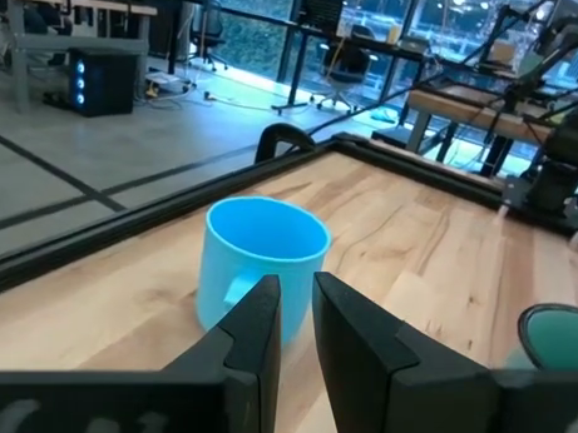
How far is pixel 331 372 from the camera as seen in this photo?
0.289 ft

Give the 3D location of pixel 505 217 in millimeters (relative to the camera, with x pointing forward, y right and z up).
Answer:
(684, 350, -1)

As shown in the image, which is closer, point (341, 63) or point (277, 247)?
point (277, 247)

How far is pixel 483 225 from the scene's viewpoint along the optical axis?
628mm

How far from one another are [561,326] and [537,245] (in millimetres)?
397

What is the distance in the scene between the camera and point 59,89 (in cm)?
319.5

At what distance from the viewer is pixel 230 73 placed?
512.8 centimetres

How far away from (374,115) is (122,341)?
478.1 cm

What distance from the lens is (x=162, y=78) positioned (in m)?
4.238

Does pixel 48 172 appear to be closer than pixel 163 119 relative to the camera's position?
Yes

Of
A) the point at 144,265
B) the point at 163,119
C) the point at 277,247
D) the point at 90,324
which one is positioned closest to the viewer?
the point at 90,324

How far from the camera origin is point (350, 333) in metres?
0.076

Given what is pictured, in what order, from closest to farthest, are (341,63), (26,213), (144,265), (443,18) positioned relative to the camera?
1. (144,265)
2. (26,213)
3. (443,18)
4. (341,63)

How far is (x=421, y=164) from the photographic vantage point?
0.797 meters

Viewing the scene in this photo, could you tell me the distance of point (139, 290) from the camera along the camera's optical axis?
32.3 centimetres

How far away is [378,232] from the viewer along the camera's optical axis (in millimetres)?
528

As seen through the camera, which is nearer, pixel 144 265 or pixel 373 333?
pixel 373 333

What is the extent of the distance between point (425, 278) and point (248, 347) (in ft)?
1.374

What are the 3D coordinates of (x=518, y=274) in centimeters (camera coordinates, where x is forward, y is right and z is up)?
(51.0, 27.6, -7.1)

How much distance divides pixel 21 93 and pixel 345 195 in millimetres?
3241

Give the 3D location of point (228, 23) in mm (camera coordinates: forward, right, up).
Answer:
(4861, -734, 2337)

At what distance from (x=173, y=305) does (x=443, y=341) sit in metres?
0.233

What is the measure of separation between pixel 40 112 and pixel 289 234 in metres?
3.409
